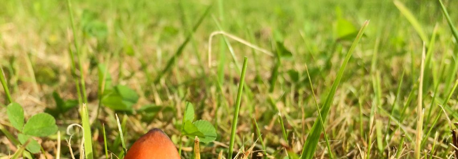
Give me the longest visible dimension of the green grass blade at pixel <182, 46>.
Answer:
6.2 cm.
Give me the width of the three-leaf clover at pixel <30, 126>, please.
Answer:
1.7 cm.
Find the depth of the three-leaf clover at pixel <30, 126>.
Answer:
23.2 cm.
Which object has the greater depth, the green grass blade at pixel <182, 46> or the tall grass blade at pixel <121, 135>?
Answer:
The green grass blade.
